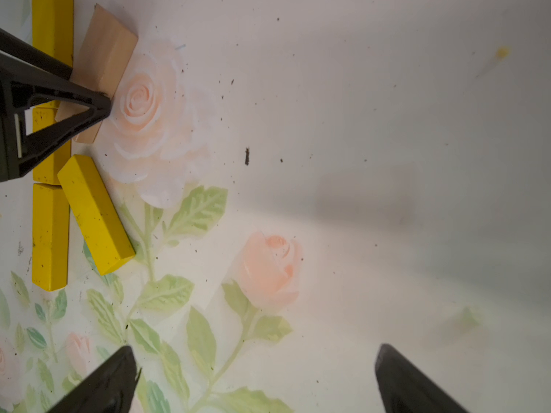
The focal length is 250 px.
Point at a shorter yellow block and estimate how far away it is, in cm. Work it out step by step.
Pixel: (99, 222)
Endpoints: (70, 158), (119, 267)
Size in pixels = sqrt((119 - 70)^2 + (267 - 158)^2) = 120 px
Physical size: about 9.5 cm
Depth = focal length * physical size / size in pixels = 250 * 9.5 / 120 = 19.8 cm
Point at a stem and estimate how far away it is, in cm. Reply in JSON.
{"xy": [201, 402], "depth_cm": 19.3}
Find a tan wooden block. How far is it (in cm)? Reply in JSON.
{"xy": [101, 59], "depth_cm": 18.8}
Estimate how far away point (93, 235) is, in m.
0.201
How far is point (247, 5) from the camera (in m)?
0.152
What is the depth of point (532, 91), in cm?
10.7
